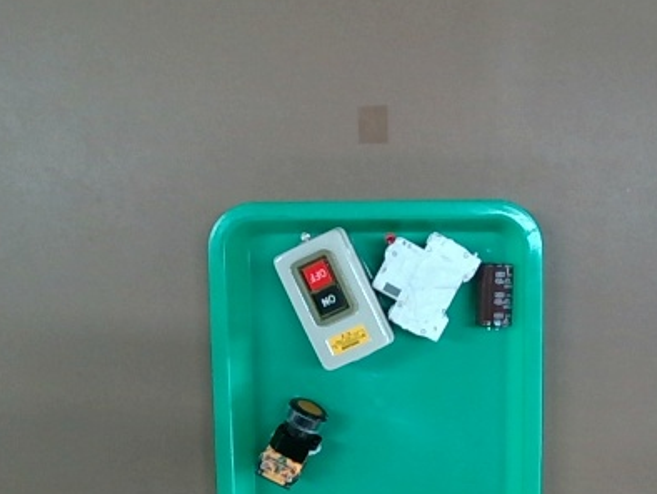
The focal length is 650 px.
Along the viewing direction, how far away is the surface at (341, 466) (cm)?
53.8cm
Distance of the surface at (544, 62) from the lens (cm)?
52.0cm
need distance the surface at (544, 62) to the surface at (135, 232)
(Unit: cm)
36.3cm
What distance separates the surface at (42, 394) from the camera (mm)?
575mm
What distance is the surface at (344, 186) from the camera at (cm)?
54.1cm
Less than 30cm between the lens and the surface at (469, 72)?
no
